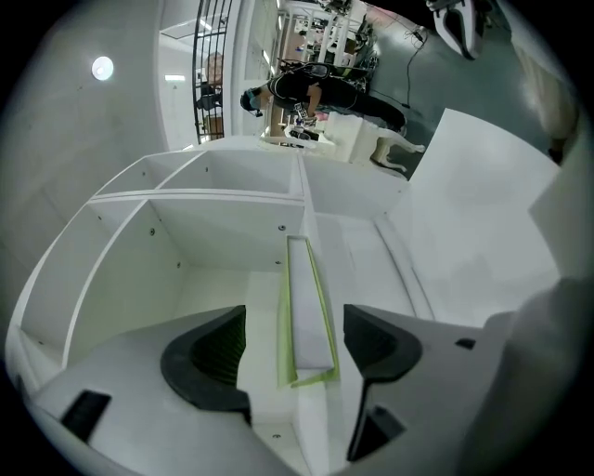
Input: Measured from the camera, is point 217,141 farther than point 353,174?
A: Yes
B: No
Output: A
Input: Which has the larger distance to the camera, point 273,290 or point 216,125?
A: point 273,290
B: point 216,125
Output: B
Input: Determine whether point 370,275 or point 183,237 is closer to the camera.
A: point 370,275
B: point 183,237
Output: B
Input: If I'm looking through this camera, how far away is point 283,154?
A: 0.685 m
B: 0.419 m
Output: B
